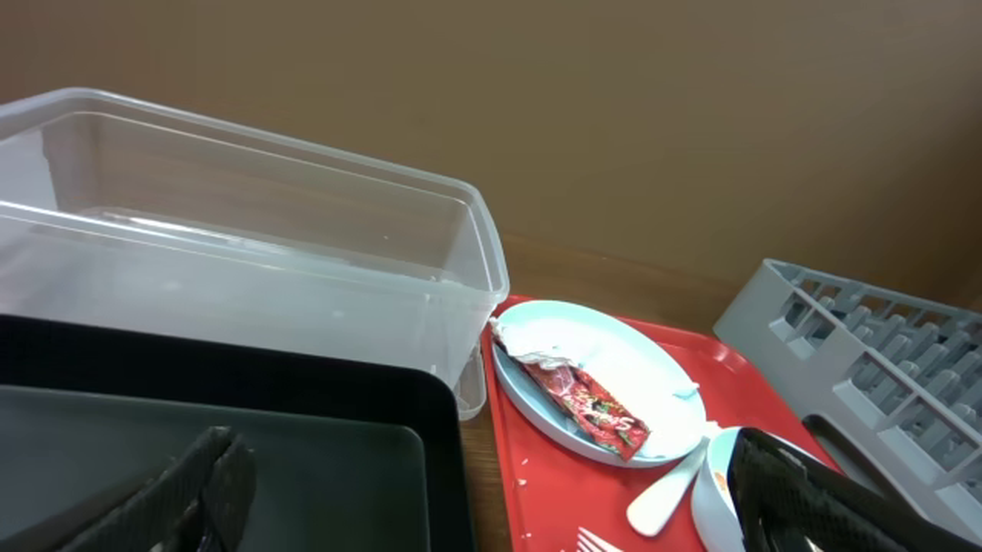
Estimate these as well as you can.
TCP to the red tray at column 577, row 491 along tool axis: 6.1 in
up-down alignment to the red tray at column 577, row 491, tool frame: 7.5 in down
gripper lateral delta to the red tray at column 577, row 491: 2.2 in right
